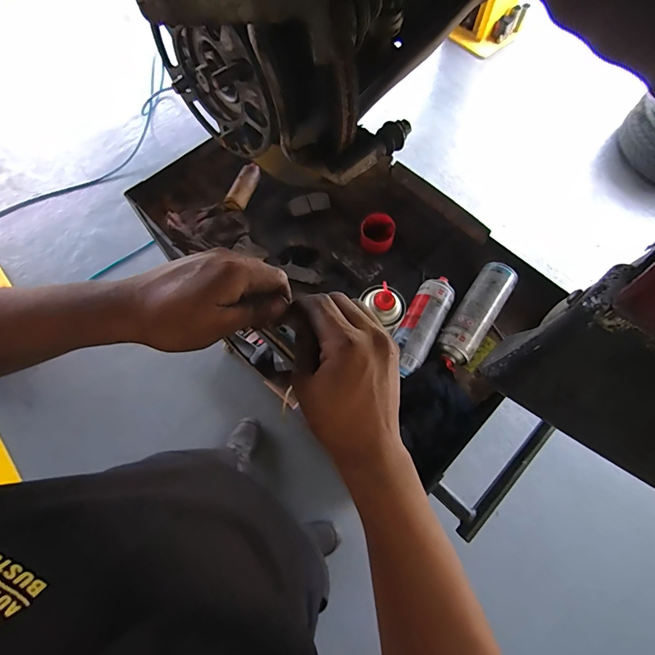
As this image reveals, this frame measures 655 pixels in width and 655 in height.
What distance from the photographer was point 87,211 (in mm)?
1721

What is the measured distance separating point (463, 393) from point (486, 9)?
2.24 metres

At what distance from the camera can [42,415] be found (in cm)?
149.0

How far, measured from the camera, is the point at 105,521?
26.5cm

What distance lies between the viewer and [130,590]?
22.0 centimetres

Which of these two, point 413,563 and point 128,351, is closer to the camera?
point 413,563

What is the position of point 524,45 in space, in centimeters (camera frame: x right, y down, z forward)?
(106.8, -152.9, 209.8)

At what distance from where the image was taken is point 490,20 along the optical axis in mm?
1988

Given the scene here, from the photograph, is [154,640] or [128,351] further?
[128,351]

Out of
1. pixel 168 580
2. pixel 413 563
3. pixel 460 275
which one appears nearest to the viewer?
pixel 168 580

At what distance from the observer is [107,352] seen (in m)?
1.60

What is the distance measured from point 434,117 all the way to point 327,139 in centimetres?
194.5

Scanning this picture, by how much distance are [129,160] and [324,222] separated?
144.9cm

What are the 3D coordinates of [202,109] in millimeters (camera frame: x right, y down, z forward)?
(-129, -224, 397)

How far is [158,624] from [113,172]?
2.02 metres

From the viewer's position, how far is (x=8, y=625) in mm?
173

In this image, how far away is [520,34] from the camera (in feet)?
6.83

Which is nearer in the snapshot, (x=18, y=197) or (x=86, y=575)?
(x=86, y=575)

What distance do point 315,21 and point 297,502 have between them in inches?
50.06

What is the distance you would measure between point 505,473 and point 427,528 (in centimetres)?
41.0

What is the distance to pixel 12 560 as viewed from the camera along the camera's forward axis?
7.87 inches

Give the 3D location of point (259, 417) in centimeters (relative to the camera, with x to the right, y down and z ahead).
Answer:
(-23.8, 31.5, 135.0)

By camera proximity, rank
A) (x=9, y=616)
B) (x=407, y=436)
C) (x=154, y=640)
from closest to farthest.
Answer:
(x=9, y=616)
(x=154, y=640)
(x=407, y=436)
